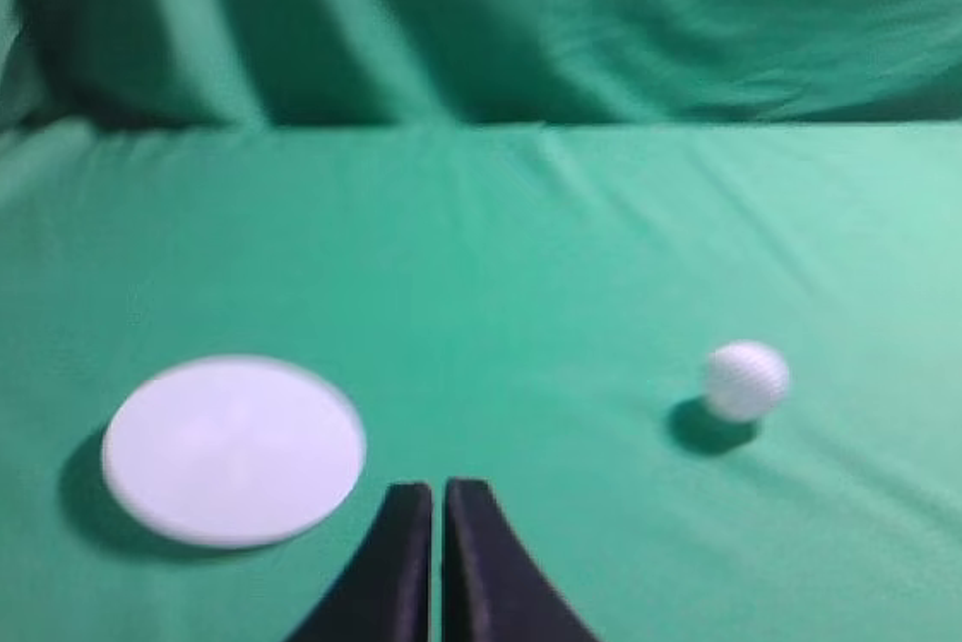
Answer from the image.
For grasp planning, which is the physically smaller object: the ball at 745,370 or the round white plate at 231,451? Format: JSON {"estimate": "ball"}
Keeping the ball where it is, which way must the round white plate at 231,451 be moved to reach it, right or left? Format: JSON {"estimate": "right"}
